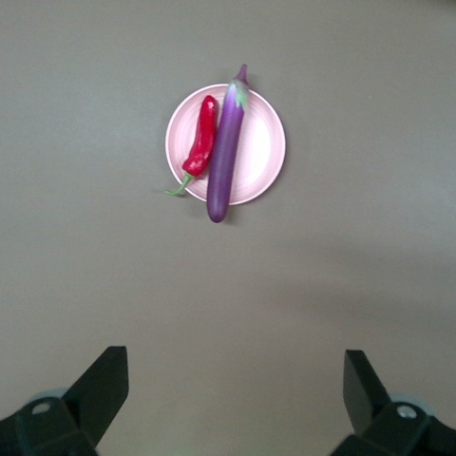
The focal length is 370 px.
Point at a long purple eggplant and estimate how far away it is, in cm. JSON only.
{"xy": [236, 97], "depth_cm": 56.6}
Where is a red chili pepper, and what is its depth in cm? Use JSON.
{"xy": [198, 159], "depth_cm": 59.7}
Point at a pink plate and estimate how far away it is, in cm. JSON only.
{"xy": [261, 147], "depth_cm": 62.9}
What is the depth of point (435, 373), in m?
0.687
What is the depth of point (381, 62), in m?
0.619
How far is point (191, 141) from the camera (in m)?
0.628
